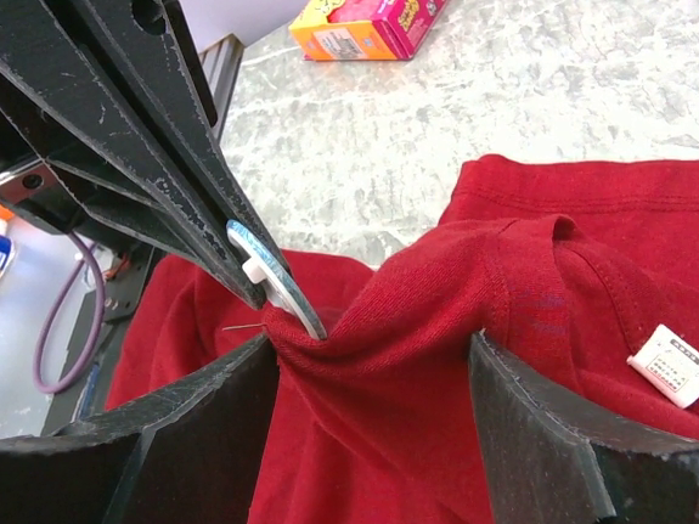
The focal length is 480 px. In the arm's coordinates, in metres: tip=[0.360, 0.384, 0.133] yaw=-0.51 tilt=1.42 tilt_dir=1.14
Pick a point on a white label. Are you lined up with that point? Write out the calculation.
White label: pixel (666, 360)
Spot straight below the gripper: (371, 343)
Offset right in the picture ≈ 0.082 m
Offset up in the picture ≈ 0.006 m, after correcting for the viewing angle (in raw pixels, the point is below the landing spot)
Picture right, in the arm's axes = (cos(yaw), sin(yaw)) = (cos(-0.51), sin(-0.51)) = (0.873, -0.488)
Picture up, in the arm's axes = (-sin(yaw), cos(yaw)) = (0.488, 0.873)
Move = offset right * picture right + offset up * picture up = 0.082 * (0.873, -0.488) + 0.006 * (0.488, 0.873) = (0.075, -0.035) m
Target = tip + move = (0.360, 0.384) + (0.075, -0.035) = (0.435, 0.349) m
Distance to move = sqrt(0.075^2 + (-0.035)^2) = 0.083 m
Lined up (within 0.02 m)? 0.083 >= 0.02, so no
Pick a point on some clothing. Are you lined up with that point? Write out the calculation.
Clothing: pixel (372, 490)
Spot straight below the gripper: (371, 343)
Offset right in the picture ≈ -0.062 m
Offset up in the picture ≈ -0.028 m
Picture right, in the arm's axes = (cos(yaw), sin(yaw)) = (cos(-0.51), sin(-0.51)) = (0.873, -0.488)
Picture up, in the arm's axes = (-sin(yaw), cos(yaw)) = (0.488, 0.873)
Move = offset right * picture right + offset up * picture up = -0.062 * (0.873, -0.488) + (-0.028) * (0.488, 0.873) = (-0.068, 0.006) m
Target = tip + move = (0.360, 0.384) + (-0.068, 0.006) = (0.292, 0.390) m
Distance to move = sqrt((-0.068)^2 + 0.006^2) = 0.068 m
Lined up (within 0.02 m)? 0.068 >= 0.02, so no
